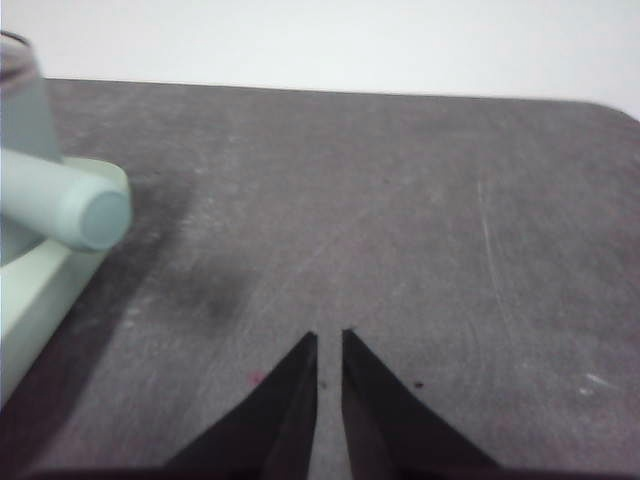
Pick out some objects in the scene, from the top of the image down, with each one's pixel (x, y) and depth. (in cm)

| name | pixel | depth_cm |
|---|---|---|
| light green plastic object | [76, 208] | 17.0 |
| light green plastic object | [39, 287] | 22.3 |

